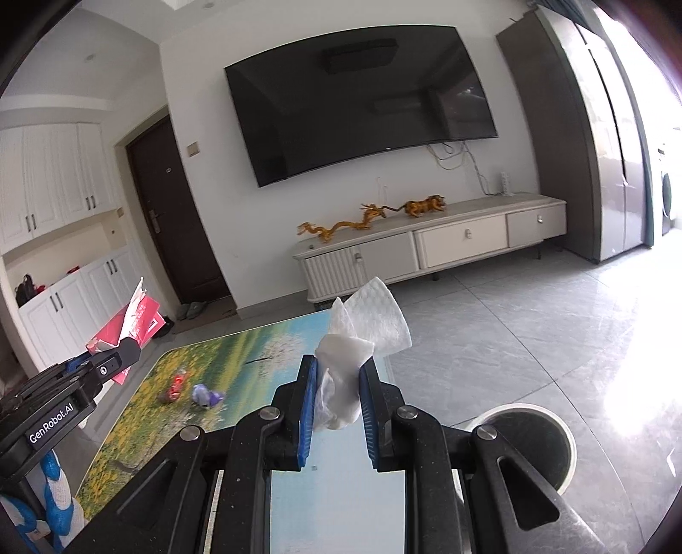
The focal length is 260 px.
The camera is separated from the red wrapper at [177, 382] by 0.42 m.
The estimated depth of the round white-rimmed bin at [529, 443] from the camera is 0.39 m.
In camera coordinates, the purple wrapper at [207, 395] has a depth of 0.37 m.
